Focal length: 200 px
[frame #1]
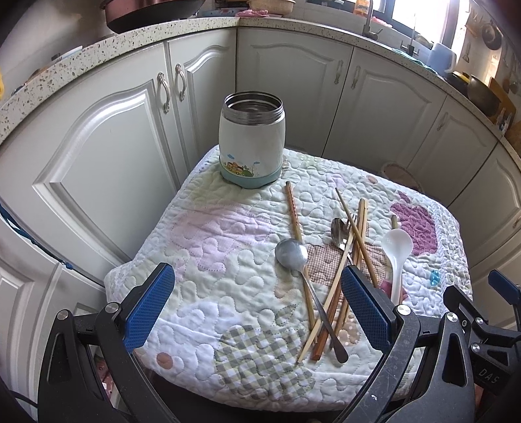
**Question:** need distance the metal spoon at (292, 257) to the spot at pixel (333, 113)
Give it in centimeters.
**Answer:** It comes to 76.2 cm.

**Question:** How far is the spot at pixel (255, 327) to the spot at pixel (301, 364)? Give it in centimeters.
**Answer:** That's roughly 7.0 cm.

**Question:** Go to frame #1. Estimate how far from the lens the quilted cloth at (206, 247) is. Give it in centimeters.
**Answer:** About 25.4 cm.

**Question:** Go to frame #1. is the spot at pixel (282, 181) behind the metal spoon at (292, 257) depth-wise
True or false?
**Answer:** true

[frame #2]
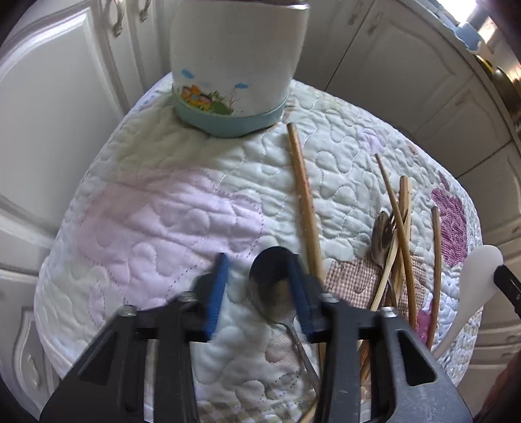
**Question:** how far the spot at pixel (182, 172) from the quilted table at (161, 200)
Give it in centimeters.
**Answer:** It's about 2.6 cm.

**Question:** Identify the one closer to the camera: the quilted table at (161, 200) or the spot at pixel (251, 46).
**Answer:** The spot at pixel (251, 46) sits closer.

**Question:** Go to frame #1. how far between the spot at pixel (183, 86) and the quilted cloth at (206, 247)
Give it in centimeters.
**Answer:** roughly 44.4 cm

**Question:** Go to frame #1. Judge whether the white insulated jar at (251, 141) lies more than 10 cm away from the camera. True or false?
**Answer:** true

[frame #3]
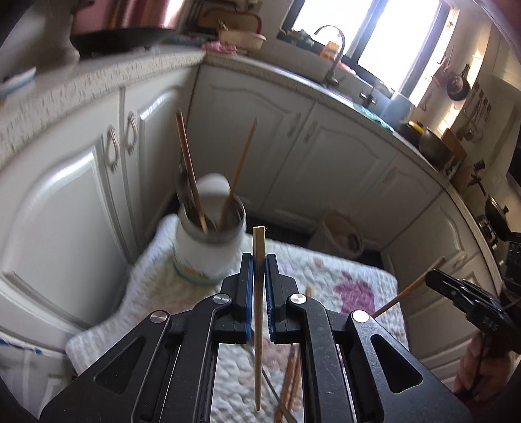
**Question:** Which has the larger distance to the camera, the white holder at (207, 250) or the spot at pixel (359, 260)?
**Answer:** I'd go with the spot at pixel (359, 260).

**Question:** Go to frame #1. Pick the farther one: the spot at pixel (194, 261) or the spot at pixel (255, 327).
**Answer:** The spot at pixel (194, 261) is deeper.

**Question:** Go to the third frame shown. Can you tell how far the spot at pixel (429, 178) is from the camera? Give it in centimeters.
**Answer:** 79.8 cm, roughly.

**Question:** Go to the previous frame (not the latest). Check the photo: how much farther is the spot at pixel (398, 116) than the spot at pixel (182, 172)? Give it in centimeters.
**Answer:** 50.4 cm.

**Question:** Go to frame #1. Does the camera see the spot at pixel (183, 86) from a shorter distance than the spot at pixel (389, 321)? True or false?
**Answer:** false

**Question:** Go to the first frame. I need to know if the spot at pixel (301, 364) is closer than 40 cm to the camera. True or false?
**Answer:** true

